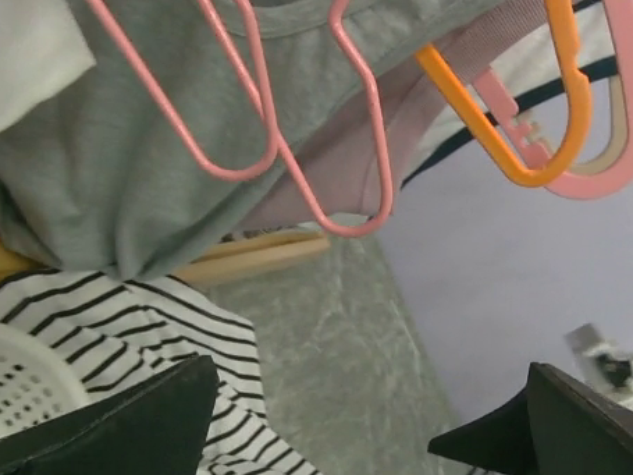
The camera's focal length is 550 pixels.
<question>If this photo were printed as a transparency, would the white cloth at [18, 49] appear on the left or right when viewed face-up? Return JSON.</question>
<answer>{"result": "left"}</answer>
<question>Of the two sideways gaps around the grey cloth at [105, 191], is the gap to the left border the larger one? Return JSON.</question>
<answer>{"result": "no"}</answer>
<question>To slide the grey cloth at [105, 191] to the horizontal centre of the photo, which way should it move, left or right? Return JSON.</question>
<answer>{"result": "right"}</answer>
